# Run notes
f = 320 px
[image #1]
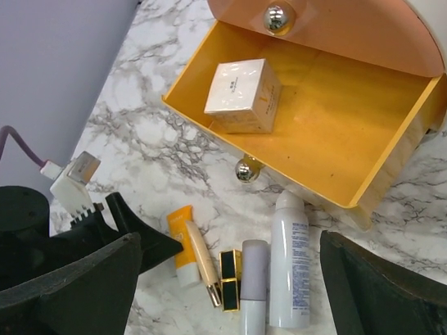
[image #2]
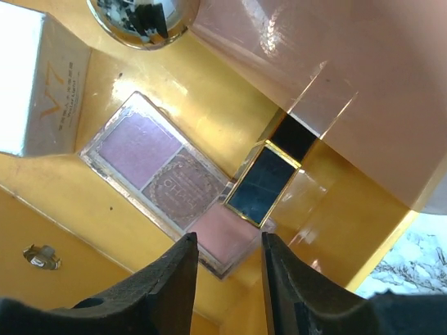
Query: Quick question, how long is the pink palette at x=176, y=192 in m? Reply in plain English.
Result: I'd guess 0.104m.
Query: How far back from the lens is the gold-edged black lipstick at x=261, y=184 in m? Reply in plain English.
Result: It's about 0.155m away.
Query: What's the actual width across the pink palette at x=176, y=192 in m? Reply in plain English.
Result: Probably around 0.046m.
